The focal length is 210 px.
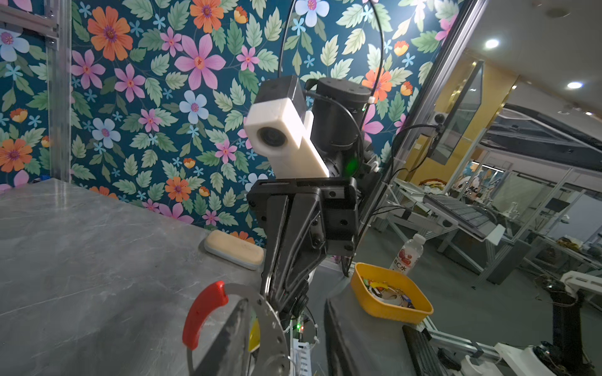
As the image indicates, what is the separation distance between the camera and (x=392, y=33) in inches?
22.24

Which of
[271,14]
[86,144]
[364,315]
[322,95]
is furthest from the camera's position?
[86,144]

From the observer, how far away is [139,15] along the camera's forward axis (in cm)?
56.6

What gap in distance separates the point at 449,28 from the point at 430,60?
0.077 m

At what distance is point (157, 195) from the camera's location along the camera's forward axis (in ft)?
2.419

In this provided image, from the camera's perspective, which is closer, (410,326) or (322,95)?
(322,95)

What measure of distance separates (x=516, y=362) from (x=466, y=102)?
0.725 m

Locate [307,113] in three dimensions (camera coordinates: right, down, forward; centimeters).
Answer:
(1.5, -5.8, 16.9)

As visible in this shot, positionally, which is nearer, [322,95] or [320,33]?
[322,95]

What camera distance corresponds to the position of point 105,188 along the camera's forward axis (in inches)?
28.70

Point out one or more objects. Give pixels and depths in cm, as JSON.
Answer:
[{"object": "bottle", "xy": [407, 257], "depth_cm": 79.1}, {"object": "yellow tray", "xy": [378, 308], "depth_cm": 60.2}]

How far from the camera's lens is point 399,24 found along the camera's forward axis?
557mm

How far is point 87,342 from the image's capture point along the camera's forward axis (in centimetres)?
34.7

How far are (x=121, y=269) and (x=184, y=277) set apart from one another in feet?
0.433

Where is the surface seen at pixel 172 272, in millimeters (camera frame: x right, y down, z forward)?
(-284, 189, 516)

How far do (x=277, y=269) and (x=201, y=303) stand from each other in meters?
0.051

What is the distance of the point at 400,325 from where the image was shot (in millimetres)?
631

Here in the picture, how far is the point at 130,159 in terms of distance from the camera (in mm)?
697
